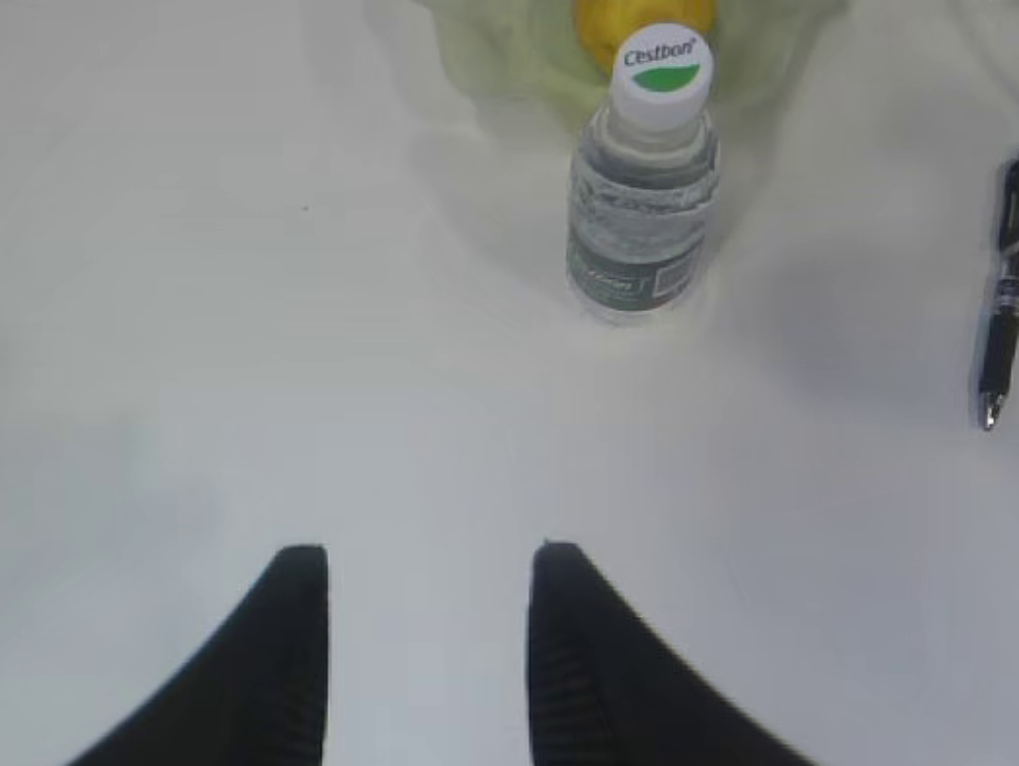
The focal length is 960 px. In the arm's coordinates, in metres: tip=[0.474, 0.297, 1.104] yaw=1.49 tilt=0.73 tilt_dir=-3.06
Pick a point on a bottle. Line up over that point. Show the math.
Bottle: pixel (645, 163)
Spot straight below the gripper: (517, 689)
Offset right in the picture ≈ 0.056 m
Offset up in the picture ≈ 0.173 m
Picture right, in the arm's axes = (cos(yaw), sin(yaw)) = (cos(1.49), sin(1.49)) = (0.081, 0.997)
Picture up, in the arm's axes = (-sin(yaw), cos(yaw)) = (-0.997, 0.081)
Move = offset right × picture right + offset up × picture up = 0.056 × (0.081, 0.997) + 0.173 × (-0.997, 0.081) = (-0.168, 0.070) m
Goal = tip + move = (0.474, 0.297) + (-0.168, 0.070) = (0.306, 0.367) m
Length of the move = √((-0.168)² + 0.070²) = 0.182 m
Lined up to begin with (within 0.02 m)? 0.182 ≥ 0.02, so no
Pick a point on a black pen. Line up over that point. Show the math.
Black pen: pixel (1018, 206)
Spot straight below the gripper: (517, 689)
Offset right in the picture ≈ 0.239 m
Offset up in the picture ≈ 0.214 m
Picture right, in the arm's axes = (cos(yaw), sin(yaw)) = (cos(1.49), sin(1.49)) = (0.081, 0.997)
Picture up, in the arm's axes = (-sin(yaw), cos(yaw)) = (-0.997, 0.081)
Move = offset right × picture right + offset up × picture up = 0.239 × (0.081, 0.997) + 0.214 × (-0.997, 0.081) = (-0.194, 0.256) m
Goal = tip + move = (0.474, 0.297) + (-0.194, 0.256) = (0.280, 0.553) m
Length of the move = √((-0.194)² + 0.256²) = 0.321 m
Lined up to begin with (within 0.02 m)? 0.321 ≥ 0.02, so no
